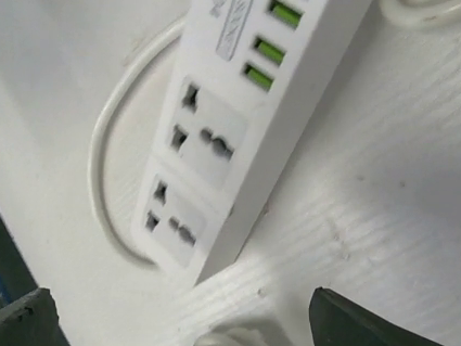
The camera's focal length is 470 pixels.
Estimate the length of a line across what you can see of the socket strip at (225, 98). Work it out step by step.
Real size: about 5.5 cm
Edges: (174, 71), (299, 137)
Size in the image = sqrt((299 - 174)^2 + (137 - 71)^2) = 141 px
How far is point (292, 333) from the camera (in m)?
0.233
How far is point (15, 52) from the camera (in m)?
0.314
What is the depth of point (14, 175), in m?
0.353
